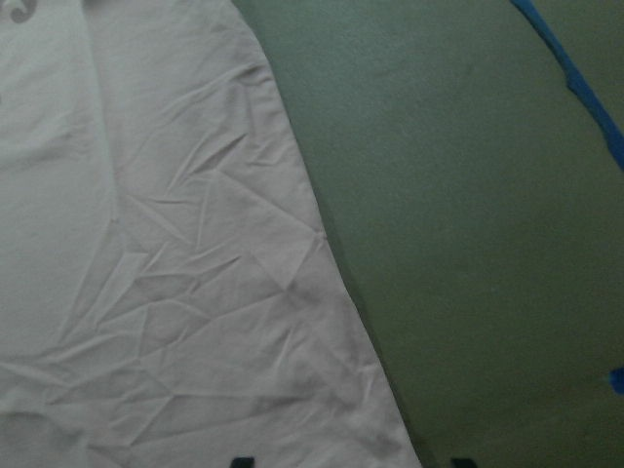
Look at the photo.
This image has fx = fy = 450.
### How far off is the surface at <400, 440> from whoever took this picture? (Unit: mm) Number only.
203

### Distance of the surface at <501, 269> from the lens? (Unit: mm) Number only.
219

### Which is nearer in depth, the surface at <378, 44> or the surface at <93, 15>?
surface at <378, 44>

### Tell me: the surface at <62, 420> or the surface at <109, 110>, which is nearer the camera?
surface at <62, 420>

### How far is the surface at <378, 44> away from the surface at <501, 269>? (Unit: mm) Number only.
149

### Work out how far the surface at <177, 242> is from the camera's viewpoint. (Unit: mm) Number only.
255

